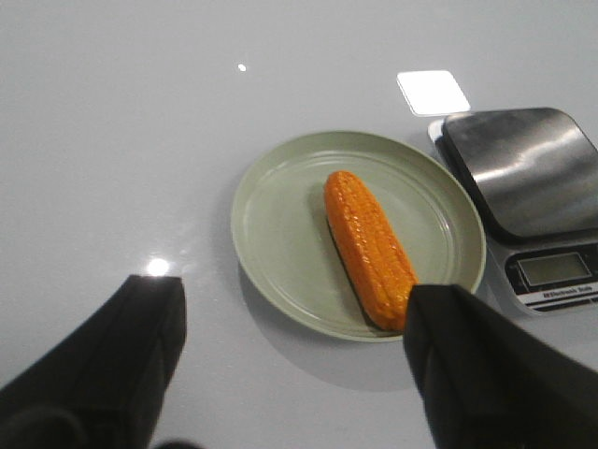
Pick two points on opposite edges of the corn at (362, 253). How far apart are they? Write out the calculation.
True size ≈ 4.1 cm
Opposite edges: (343, 262), (396, 238)
Size in the image = √((396 − 343)² + (262 − 238)²) = 58 px
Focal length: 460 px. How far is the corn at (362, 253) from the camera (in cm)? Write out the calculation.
Distance from the camera = focal length × true size / size in the image = 460 × 4.1 / 58 = 32.5 cm
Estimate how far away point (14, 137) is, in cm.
40.4
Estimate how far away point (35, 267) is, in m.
0.333
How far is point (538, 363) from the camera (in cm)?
7.6
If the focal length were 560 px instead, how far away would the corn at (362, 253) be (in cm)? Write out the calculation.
Distance from the camera = focal length × true size / size in the image = 560 × 4.1 / 58 = 39.6 cm
